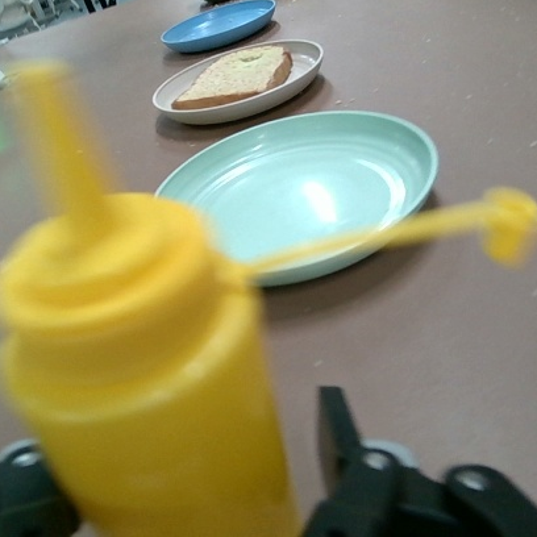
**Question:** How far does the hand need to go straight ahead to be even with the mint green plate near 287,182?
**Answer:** Approx. 22.8 cm.

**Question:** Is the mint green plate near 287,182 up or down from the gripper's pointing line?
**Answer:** It's up in the gripper's frame.

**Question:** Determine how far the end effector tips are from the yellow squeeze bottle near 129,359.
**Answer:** I'd put it at 9.7 cm.

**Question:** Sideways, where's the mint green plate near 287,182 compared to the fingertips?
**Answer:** It's 3.7 cm to the right.

